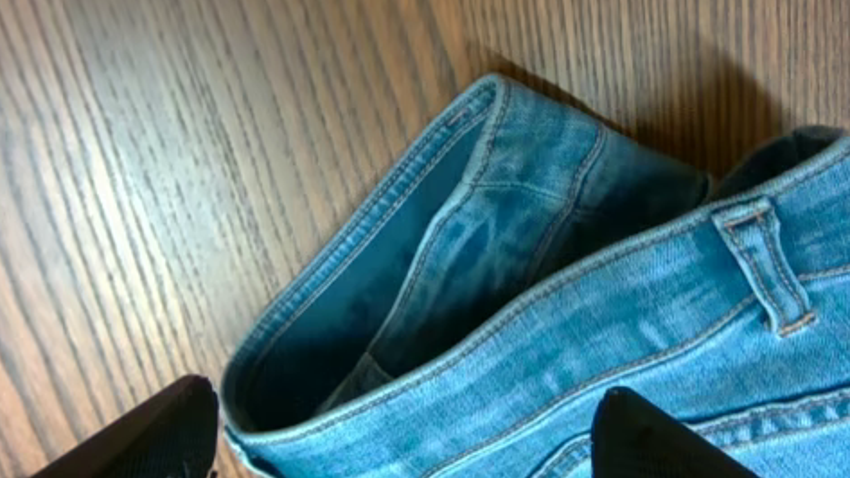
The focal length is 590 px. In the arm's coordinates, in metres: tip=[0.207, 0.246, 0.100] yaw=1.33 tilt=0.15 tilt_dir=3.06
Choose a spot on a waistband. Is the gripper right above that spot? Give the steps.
Waistband: at (354, 455)
Where the gripper would land: (414, 209)
Error right in the image ≈ -0.015 m
Error up in the image ≈ -0.052 m
Image right, in the arm's axes = (cos(yaw), sin(yaw)) = (cos(1.33), sin(1.33)) = (0.238, 0.971)
Image up, in the arm's axes = (-sin(yaw), cos(yaw)) = (-0.971, 0.238)
Move = error right * image right + error up * image up = -0.015 * (0.238, 0.971) + (-0.052) * (-0.971, 0.238) = (0.047, -0.027) m
Goal = tip + move = (0.207, 0.246) + (0.047, -0.027) = (0.254, 0.219) m
Distance to move = sqrt(0.047^2 + (-0.027)^2) = 0.054 m
Lined up (within 0.02 m)? 0.054 >= 0.02, so no
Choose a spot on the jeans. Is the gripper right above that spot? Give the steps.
Jeans: at (708, 309)
Where the gripper would land: (414, 209)
Error right in the image ≈ 0.077 m
Error up in the image ≈ -0.010 m
Image right, in the arm's axes = (cos(yaw), sin(yaw)) = (cos(1.33), sin(1.33)) = (0.238, 0.971)
Image up, in the arm's axes = (-sin(yaw), cos(yaw)) = (-0.971, 0.238)
Move = error right * image right + error up * image up = 0.077 * (0.238, 0.971) + (-0.010) * (-0.971, 0.238) = (0.028, 0.072) m
Goal = tip + move = (0.207, 0.246) + (0.028, 0.072) = (0.235, 0.318) m
Distance to move = sqrt(0.028^2 + 0.072^2) = 0.077 m
Lined up (within 0.02 m)? 0.077 >= 0.02, so no
